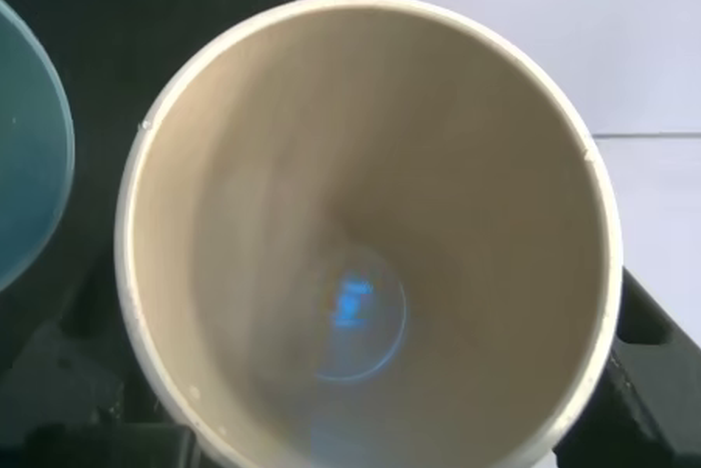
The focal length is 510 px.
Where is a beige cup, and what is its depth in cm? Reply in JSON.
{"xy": [370, 241], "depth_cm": 14.1}
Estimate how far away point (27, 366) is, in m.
0.07
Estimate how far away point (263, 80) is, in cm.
9.0
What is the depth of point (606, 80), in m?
0.37
